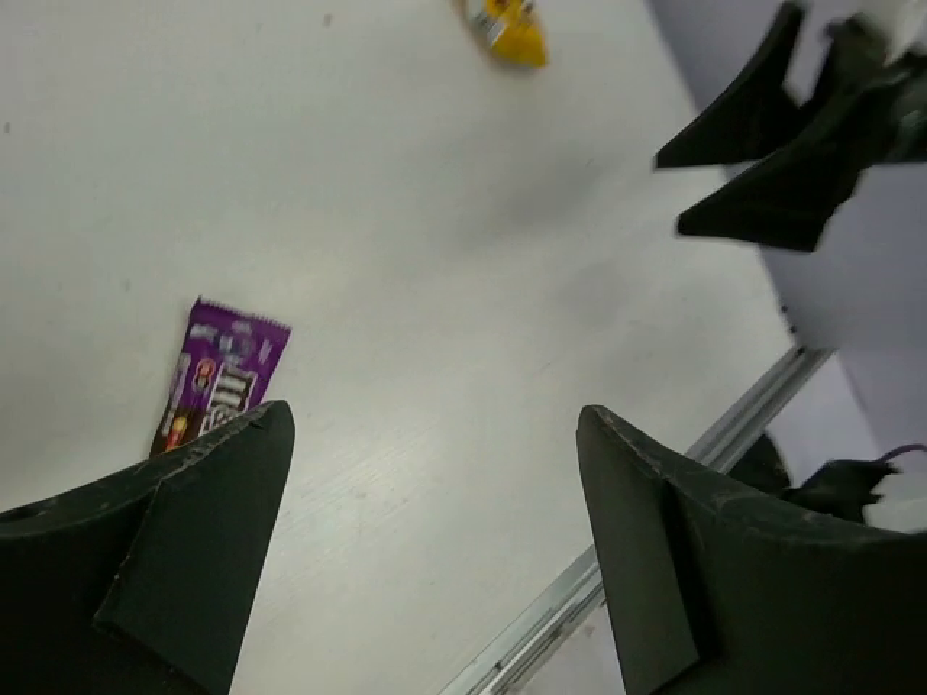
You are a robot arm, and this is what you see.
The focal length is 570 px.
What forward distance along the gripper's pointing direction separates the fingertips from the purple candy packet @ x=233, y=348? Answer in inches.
5.7 inches

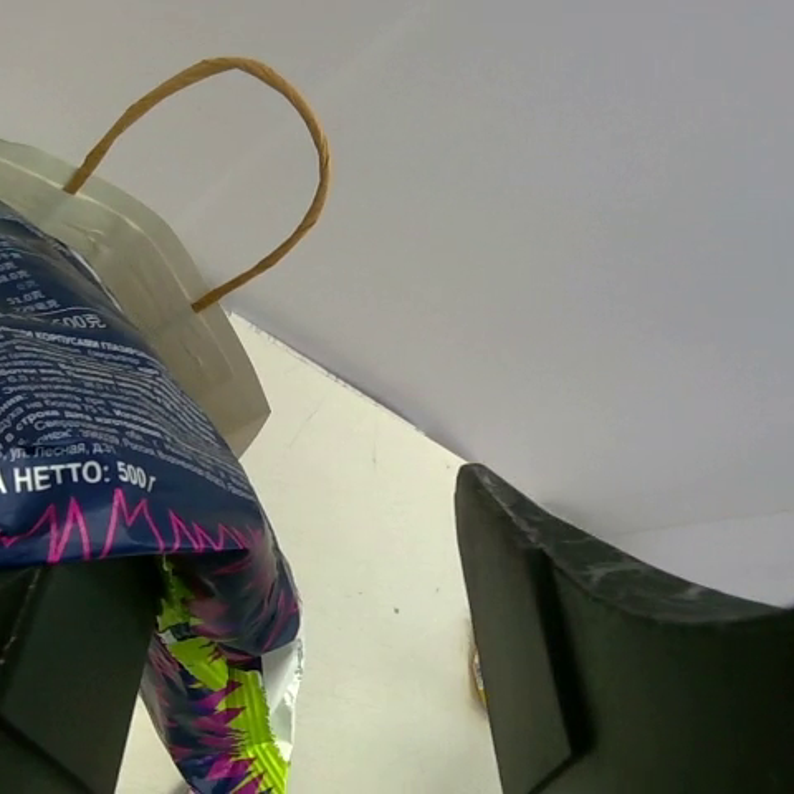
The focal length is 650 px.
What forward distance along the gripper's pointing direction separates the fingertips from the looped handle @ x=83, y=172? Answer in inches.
6.1 inches

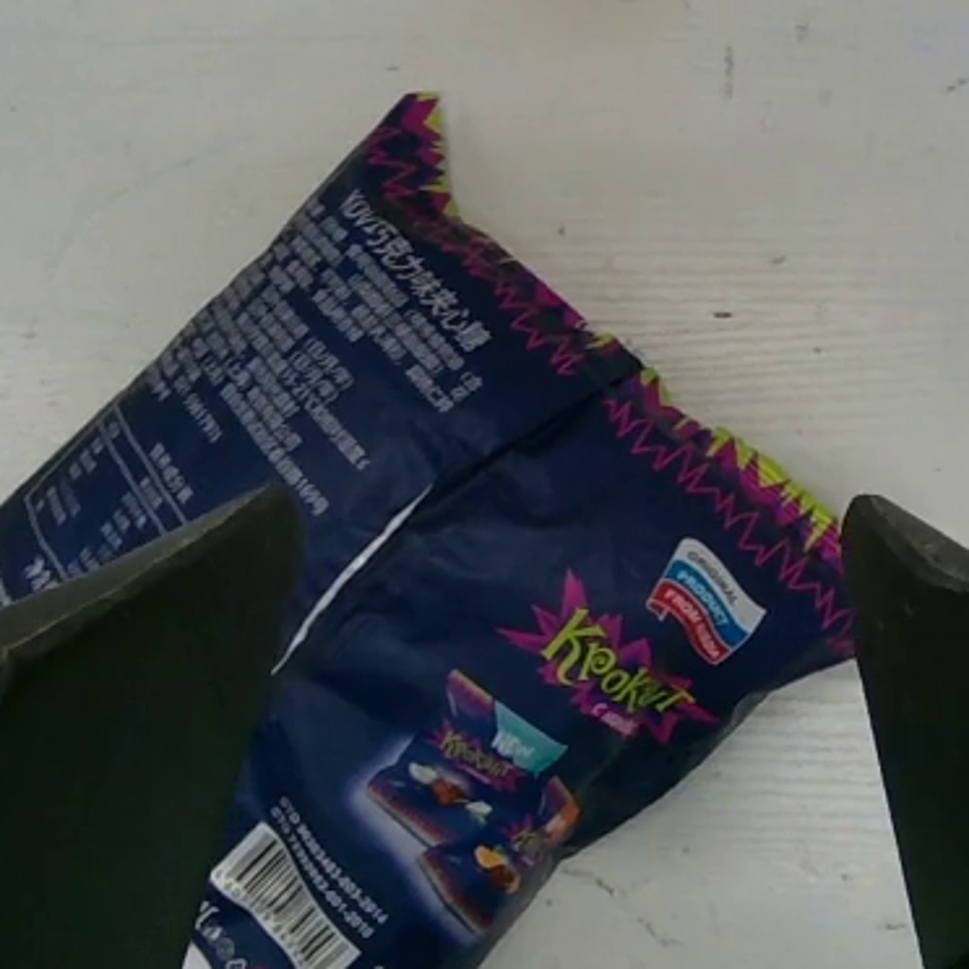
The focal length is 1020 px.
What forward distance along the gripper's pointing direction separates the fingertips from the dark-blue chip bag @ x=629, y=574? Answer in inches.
1.3 inches

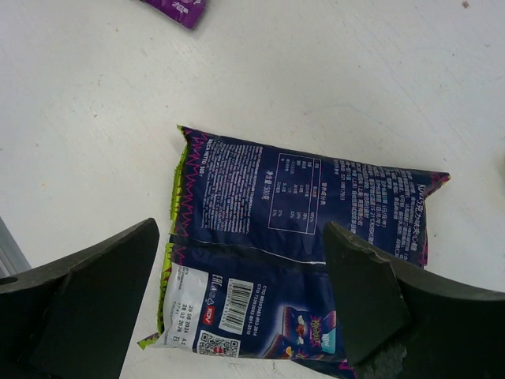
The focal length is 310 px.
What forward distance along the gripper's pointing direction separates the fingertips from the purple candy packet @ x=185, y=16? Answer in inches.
9.3 inches

